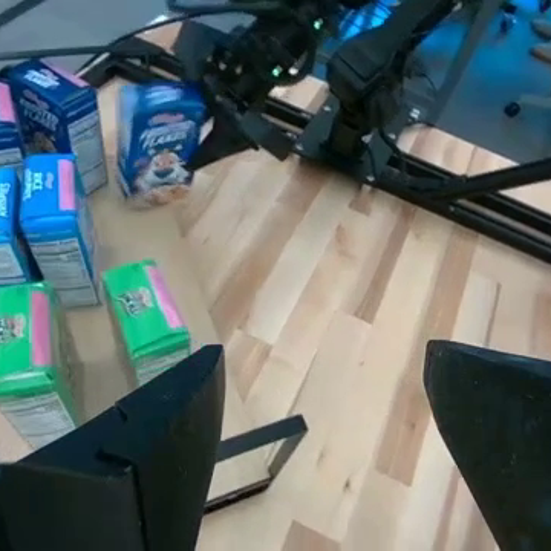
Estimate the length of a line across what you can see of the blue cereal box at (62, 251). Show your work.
Actual size: about 13.6 cm
Opposite edges: (38, 155), (76, 305)
Size in the image = sqrt((76 - 38)^2 + (305 - 155)^2) = 155 px
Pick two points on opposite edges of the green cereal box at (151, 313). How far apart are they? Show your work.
Actual size: about 4.1 cm
Opposite edges: (119, 330), (174, 303)
Size in the image = sqrt((174 - 119)^2 + (330 - 303)^2) = 61 px
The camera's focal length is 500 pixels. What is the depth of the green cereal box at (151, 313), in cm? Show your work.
Depth = focal length * actual size / size in the image = 500 * 4.1 / 61 = 33.6 cm
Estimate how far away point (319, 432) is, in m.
0.51
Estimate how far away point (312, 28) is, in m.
0.46
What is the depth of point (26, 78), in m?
0.45
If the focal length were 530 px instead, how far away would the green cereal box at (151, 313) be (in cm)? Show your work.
Depth = focal length * actual size / size in the image = 530 * 4.1 / 61 = 35.6 cm
